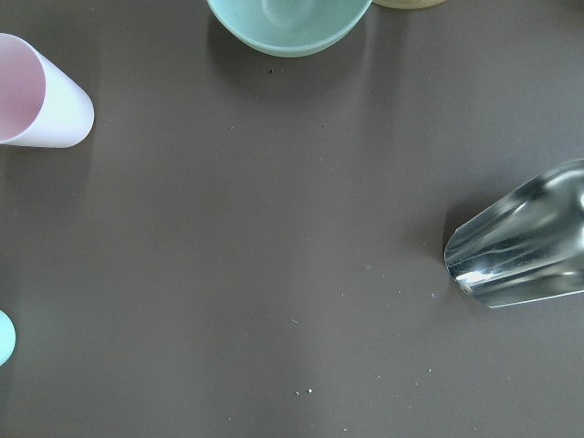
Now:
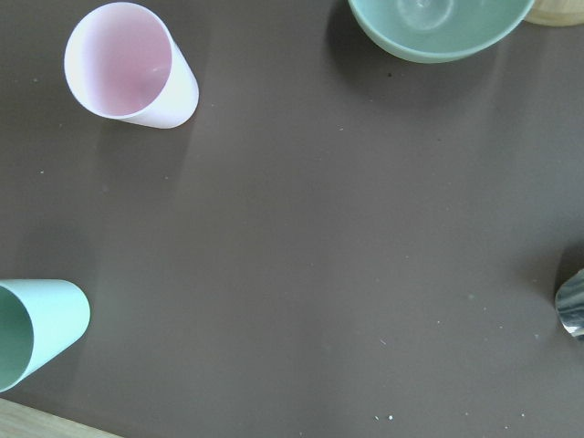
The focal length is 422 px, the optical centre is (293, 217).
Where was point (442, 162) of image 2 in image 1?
[327, 147]
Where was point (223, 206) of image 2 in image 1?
[130, 214]
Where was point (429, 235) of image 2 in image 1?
[324, 216]
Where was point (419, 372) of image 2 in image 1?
[331, 344]
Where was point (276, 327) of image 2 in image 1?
[194, 321]
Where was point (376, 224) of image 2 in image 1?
[275, 211]
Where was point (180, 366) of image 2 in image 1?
[109, 371]
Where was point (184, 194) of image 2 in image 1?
[92, 207]
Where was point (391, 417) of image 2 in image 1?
[310, 390]
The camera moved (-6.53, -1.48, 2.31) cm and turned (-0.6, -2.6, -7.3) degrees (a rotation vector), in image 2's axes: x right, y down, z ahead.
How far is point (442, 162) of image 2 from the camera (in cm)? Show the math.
In image 1: (327, 147)
Lens distortion: small
Without the rotation = (327, 147) rotated by (0.6, 2.6, 7.3) degrees = (355, 148)
Parallax in x = 355 - 442 = -87 px
Pixels from centre = 355 - 293 = 62 px
Depth = (focal length × move right - pixels from centre × move ahead) / parallax = (422 × (-6.53) - 62 × 2.31) / (-87) = (-2755.66 - 143.22) / (-87) = -2898.88 / (-87) = 33.3 cm
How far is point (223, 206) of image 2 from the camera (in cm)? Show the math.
In image 1: (130, 214)
Lens distortion: small
Without the rotation = (130, 214) rotated by (0.6, 2.6, 7.3) degrees = (153, 191)
Parallax in x = 153 - 223 = -70 px
Pixels from centre = 153 - 293 = -140 px
Depth = (focal length × move right - pixels from centre × move ahead) / parallax = (422 × (-6.53) - (-140) × 2.31) / (-70) = (-2755.66 - (-323.4)) / (-70) = -2432.26 / (-70) = 34.7 cm
